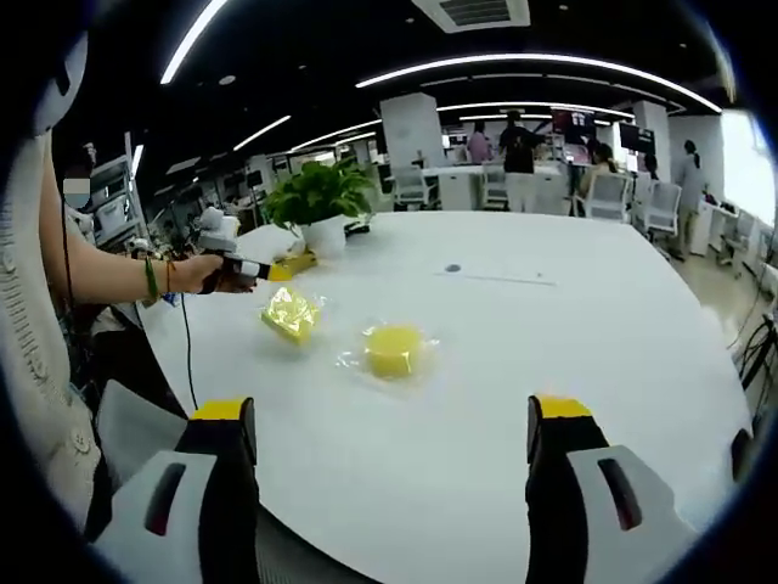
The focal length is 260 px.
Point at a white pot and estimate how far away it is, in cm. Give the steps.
Pixel: (325, 236)
Endpoints: (308, 245), (344, 234)
Span in pixels = sqrt((344 - 308)^2 + (245 - 234)^2) = 38 px
Physical span ≈ 12.7 cm
Distance = focal length * physical span / span in pixels = 260 * 12.7 / 38 = 86.9 cm
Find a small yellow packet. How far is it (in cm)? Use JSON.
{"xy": [289, 315], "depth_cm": 41.7}
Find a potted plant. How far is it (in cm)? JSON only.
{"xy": [311, 201], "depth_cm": 67.0}
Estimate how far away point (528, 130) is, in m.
2.10
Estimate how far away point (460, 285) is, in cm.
54.7
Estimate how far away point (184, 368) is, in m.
0.42
